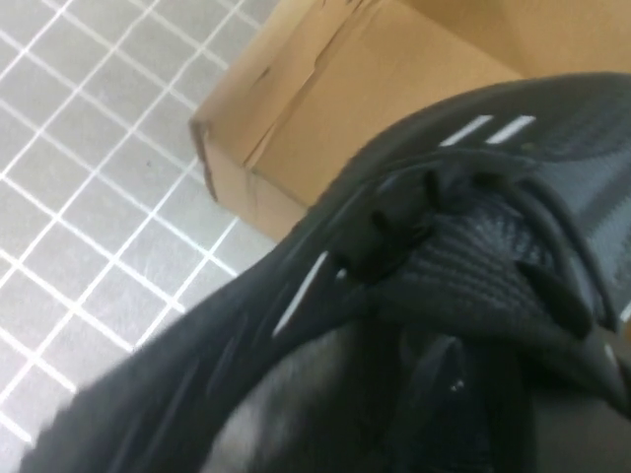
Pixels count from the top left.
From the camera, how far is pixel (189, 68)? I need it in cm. 43.3
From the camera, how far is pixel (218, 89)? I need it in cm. 29.4
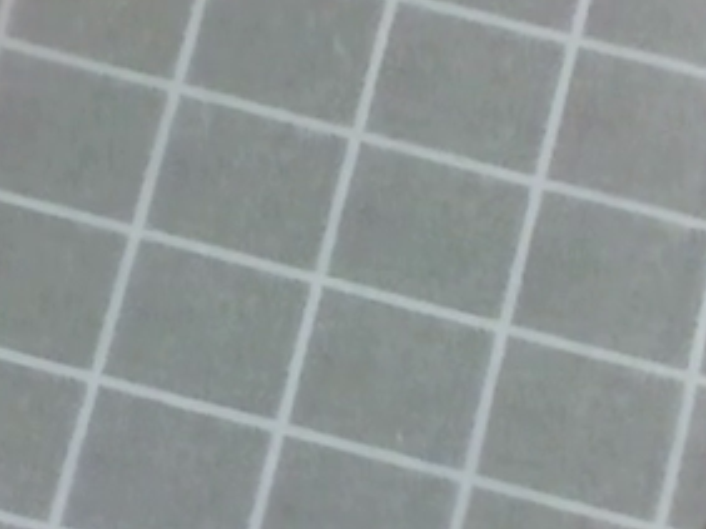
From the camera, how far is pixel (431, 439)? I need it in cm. 37.4
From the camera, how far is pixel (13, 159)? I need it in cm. 37.9
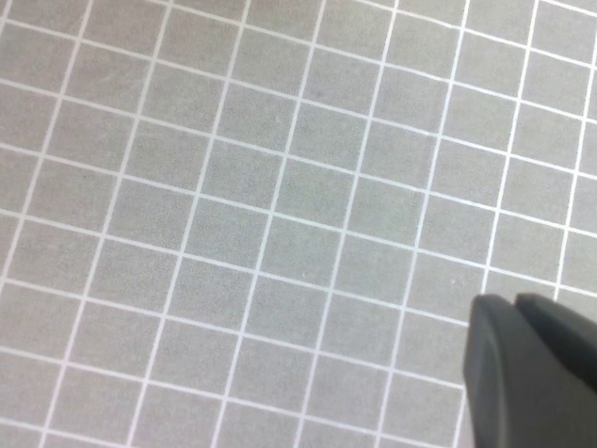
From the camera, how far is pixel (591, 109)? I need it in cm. 39.4
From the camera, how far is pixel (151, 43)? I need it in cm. 36.4
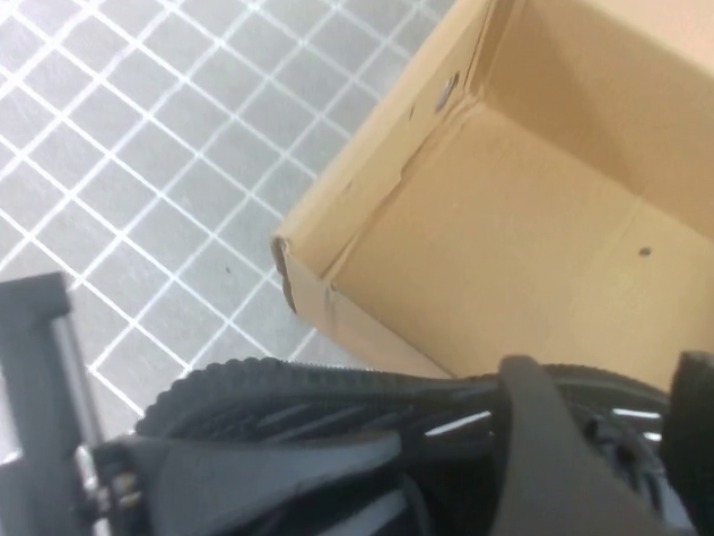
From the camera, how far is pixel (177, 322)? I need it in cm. 44.9
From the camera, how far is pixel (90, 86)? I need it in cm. 50.5
